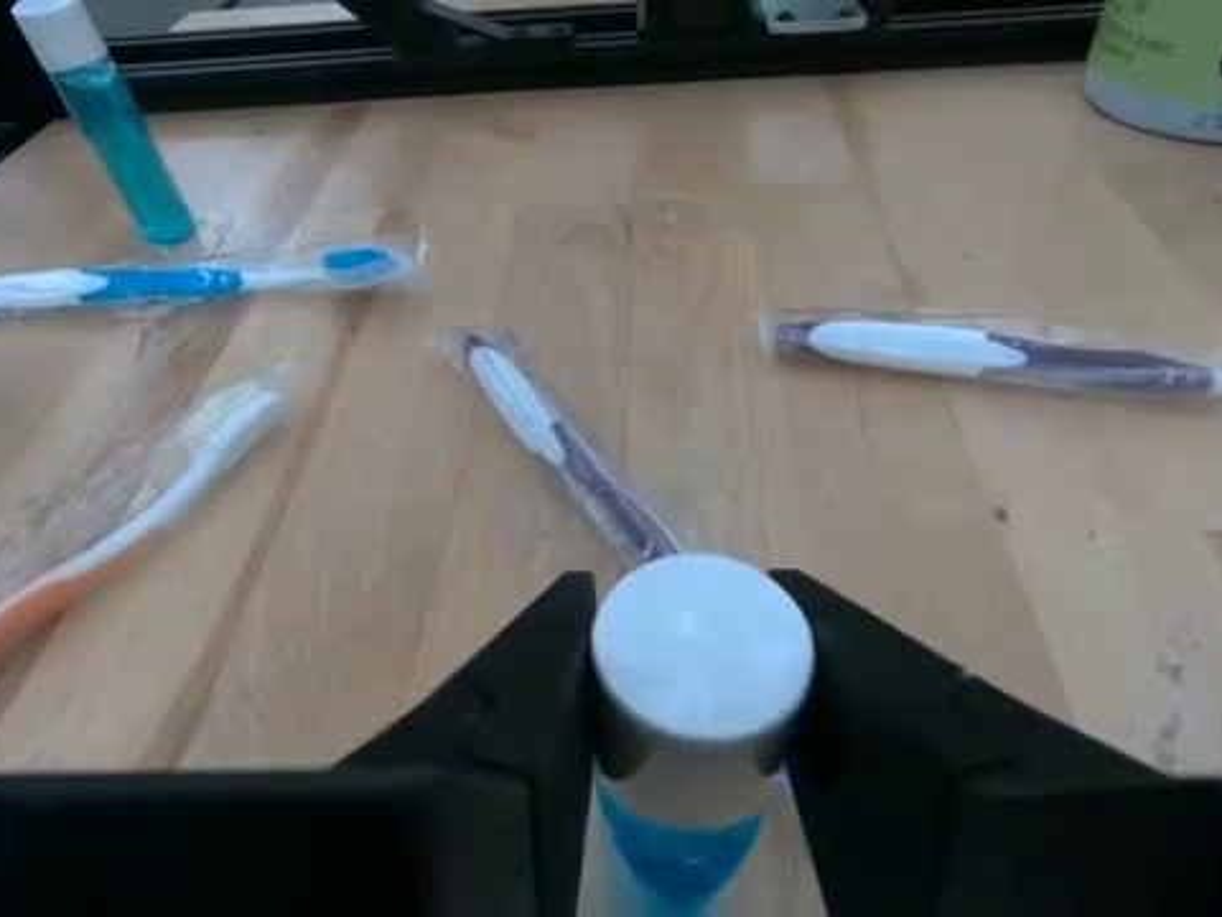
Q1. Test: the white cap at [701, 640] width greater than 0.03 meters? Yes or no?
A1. no

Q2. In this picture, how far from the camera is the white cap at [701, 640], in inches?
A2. 3.3

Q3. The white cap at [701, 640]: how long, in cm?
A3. 2.8

